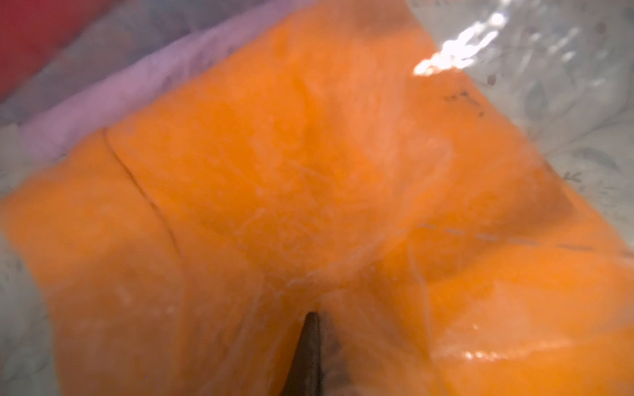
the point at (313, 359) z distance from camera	0.07 meters.
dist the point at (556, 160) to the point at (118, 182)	0.23 meters.
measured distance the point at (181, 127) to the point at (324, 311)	0.10 meters.
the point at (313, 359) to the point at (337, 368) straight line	0.01 meters.
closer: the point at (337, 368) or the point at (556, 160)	The point at (337, 368).
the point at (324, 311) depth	0.10 meters.
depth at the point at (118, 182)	0.10 meters.
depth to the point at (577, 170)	0.13 meters.
